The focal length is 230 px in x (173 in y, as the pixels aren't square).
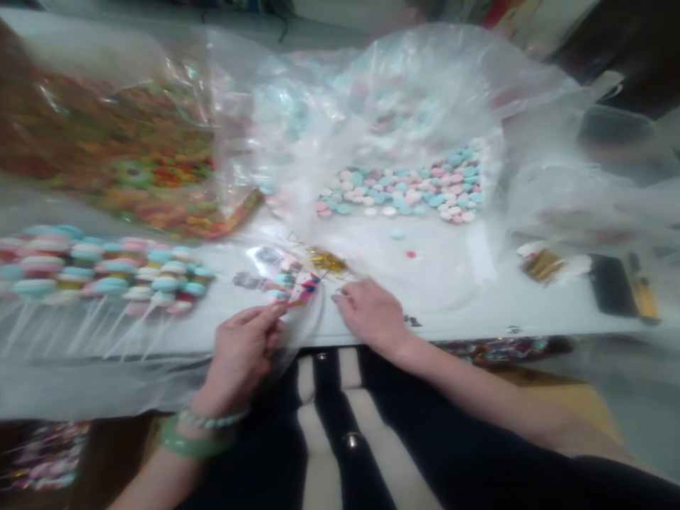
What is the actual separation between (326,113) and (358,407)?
0.548 meters

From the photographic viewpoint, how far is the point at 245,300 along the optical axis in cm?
36.3

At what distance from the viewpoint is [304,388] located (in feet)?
0.891

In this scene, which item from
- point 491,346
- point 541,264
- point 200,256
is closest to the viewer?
point 200,256

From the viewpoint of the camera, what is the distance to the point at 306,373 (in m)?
0.300

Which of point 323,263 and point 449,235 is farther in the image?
point 449,235

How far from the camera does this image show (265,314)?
0.955 feet

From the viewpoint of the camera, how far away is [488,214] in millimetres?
476

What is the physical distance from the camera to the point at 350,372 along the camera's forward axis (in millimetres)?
292

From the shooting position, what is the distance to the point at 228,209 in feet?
1.263

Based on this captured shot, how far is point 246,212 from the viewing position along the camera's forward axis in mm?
421

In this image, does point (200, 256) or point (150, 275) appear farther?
point (200, 256)

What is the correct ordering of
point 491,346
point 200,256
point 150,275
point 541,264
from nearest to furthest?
point 150,275
point 200,256
point 541,264
point 491,346

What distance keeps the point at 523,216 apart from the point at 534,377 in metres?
0.670

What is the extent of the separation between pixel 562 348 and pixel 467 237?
581 millimetres

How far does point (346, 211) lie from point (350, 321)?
0.920ft

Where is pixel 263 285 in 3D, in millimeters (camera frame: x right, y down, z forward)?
(-128, 68, 376)

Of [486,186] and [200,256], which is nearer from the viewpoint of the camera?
[200,256]

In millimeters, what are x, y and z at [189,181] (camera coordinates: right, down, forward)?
(-293, -189, 447)

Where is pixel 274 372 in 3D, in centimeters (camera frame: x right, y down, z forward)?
(-8.4, 20.0, 28.8)

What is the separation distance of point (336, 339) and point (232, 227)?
306mm

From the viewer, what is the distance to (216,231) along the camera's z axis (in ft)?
1.281

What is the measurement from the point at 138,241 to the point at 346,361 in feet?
1.208
